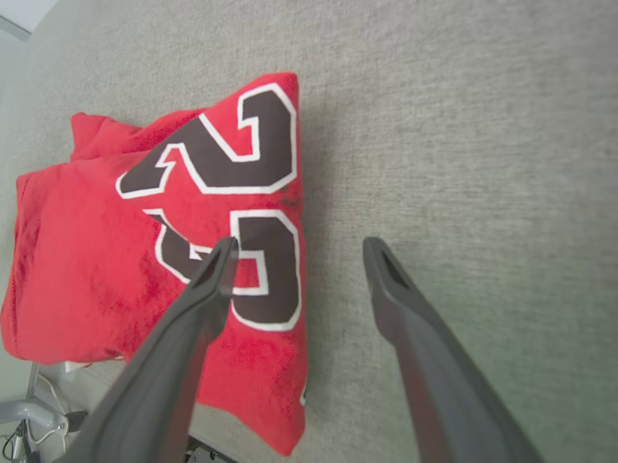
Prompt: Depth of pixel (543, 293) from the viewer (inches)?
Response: 3.9 in.

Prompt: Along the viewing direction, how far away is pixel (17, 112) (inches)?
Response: 14.5 in.

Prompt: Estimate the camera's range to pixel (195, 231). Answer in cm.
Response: 12.0 cm.

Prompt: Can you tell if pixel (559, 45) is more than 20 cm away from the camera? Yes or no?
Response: No.

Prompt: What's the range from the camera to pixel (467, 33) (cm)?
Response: 11.8 cm.

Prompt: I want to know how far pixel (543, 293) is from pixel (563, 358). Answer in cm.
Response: 2.0 cm.

